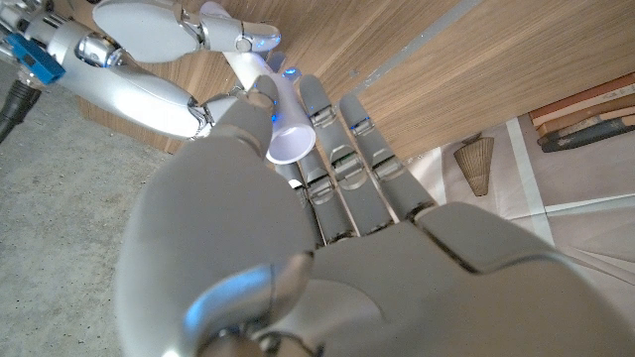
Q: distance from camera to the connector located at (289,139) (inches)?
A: 5.3 inches from the camera.
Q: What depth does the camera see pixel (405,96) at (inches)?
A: 17.0 inches from the camera.
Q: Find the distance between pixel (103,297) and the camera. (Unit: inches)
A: 22.8 inches or so.
